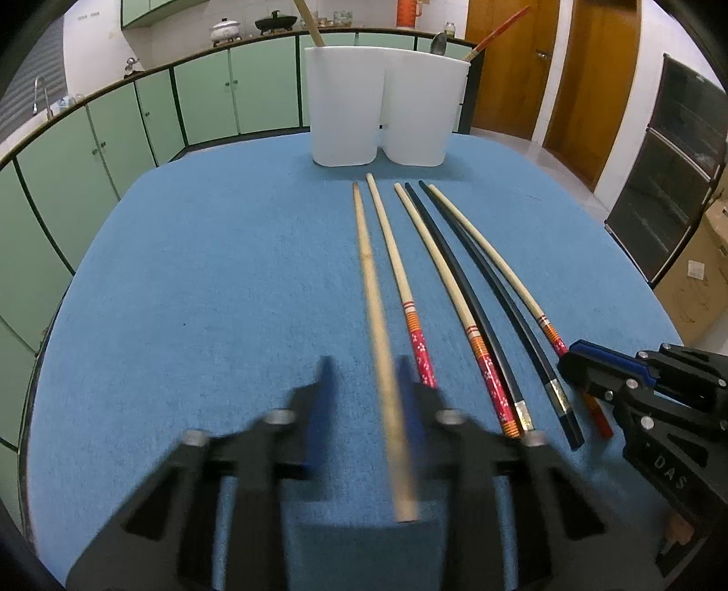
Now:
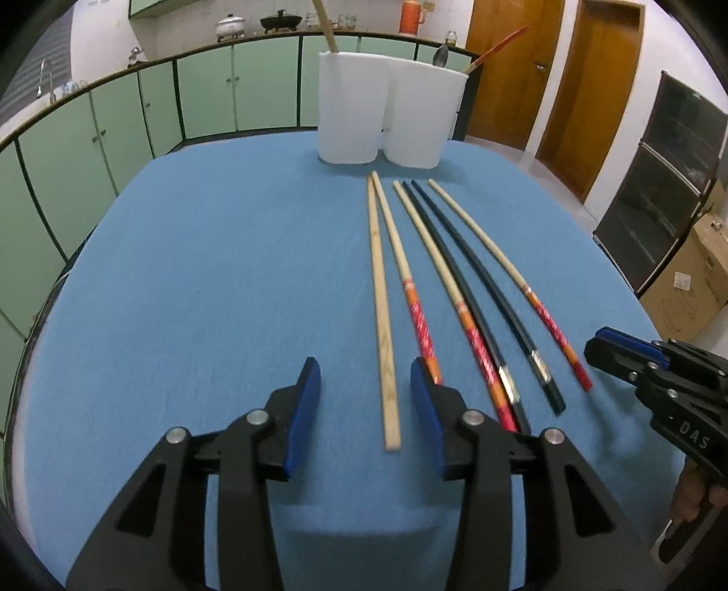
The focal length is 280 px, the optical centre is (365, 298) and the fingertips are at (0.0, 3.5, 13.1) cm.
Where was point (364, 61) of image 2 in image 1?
[355, 53]
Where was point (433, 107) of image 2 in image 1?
[433, 99]
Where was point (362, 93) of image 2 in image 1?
[355, 88]
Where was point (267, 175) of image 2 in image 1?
[260, 183]
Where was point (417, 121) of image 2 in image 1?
[417, 116]
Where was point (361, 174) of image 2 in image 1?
[359, 176]
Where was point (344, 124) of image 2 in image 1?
[338, 123]
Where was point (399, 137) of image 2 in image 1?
[398, 134]
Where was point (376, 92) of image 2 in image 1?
[371, 86]
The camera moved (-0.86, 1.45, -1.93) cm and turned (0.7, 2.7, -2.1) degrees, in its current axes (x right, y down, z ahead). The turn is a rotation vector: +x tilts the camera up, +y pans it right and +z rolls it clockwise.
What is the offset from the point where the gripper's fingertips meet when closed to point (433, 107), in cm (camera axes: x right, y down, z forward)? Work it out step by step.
Same point in image 1: (433, 99)
Lens distortion: too large to triangulate
Depth ≈ 23.0 cm
Right of the camera ≈ 6.9 cm
Down from the camera ≈ -19.4 cm
Offset = (right, down, depth) - fingertips = (6.9, -19.4, 23.0) - (0.0, 3.5, 13.1) = (6.9, -22.9, 9.9) cm
Between the fingers? no
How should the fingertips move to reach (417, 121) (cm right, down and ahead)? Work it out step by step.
Same point in image 1: (417, 116)
Lens distortion: too large to triangulate
Depth ≈ 24.5 cm
Right of the camera ≈ 5.4 cm
Down from the camera ≈ -18.3 cm
Offset = (right, down, depth) - fingertips = (5.4, -18.3, 24.5) - (0.0, 3.5, 13.1) = (5.4, -21.8, 11.4) cm
Between the fingers? no
